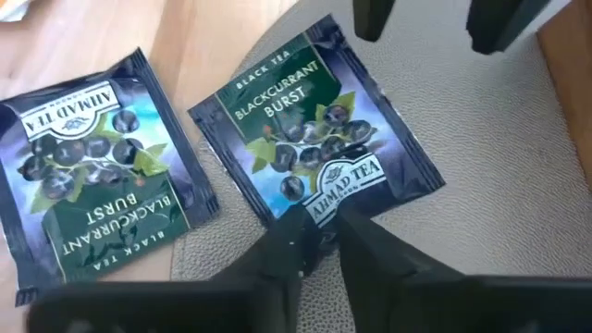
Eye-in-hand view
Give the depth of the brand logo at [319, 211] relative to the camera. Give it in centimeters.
10.0cm.
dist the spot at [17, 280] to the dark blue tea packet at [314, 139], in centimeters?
9.9cm or so.
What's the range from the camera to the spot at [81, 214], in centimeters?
Close to 9.0cm.
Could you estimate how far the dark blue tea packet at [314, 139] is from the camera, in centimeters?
Around 10.7cm.
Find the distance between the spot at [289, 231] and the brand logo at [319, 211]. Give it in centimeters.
It's about 2.1cm.
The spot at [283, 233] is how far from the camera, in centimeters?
That's 8.1cm.
